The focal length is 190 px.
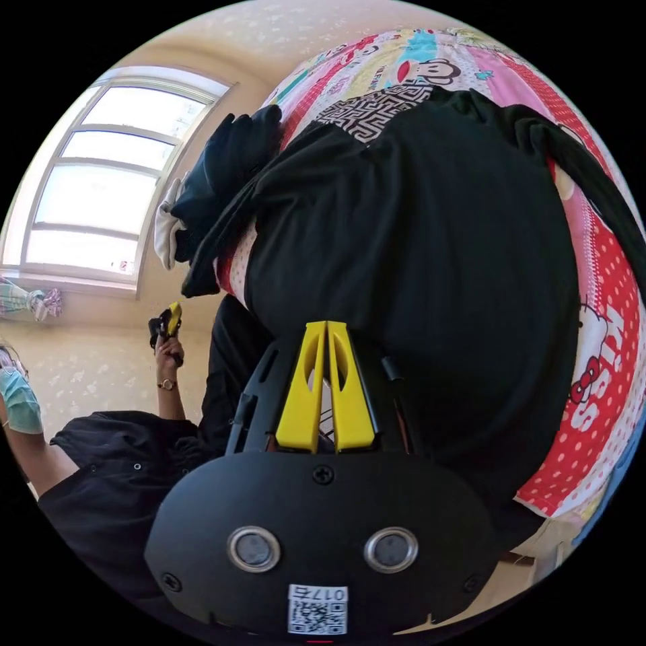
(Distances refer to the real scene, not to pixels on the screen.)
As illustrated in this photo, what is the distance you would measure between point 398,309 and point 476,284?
0.280 feet

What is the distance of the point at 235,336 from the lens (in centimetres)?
50.8

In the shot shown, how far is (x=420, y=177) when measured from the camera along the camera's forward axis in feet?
0.591

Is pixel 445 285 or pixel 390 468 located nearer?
pixel 390 468

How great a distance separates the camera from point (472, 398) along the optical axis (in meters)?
0.135

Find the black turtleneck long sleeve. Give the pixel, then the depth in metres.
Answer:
(416, 270), 0.181 metres

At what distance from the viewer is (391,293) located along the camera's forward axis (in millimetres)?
195

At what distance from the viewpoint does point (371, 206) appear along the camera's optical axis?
0.713 ft

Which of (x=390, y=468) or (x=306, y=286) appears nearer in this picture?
(x=390, y=468)

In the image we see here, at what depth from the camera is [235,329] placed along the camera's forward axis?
1.686 ft

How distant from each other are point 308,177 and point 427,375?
0.358 m

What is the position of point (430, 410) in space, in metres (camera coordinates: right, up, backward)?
(0.106, -0.082, -0.161)

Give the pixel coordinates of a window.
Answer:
(101, 195)

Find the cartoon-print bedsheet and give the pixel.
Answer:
[592, 336]

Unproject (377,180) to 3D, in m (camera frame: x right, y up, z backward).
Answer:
(0.075, 0.209, -0.213)

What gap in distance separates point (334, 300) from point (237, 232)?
34.6 cm

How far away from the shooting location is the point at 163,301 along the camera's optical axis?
1339mm

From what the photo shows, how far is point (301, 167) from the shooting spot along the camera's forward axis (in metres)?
0.276

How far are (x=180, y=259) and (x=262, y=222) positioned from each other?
0.524 metres
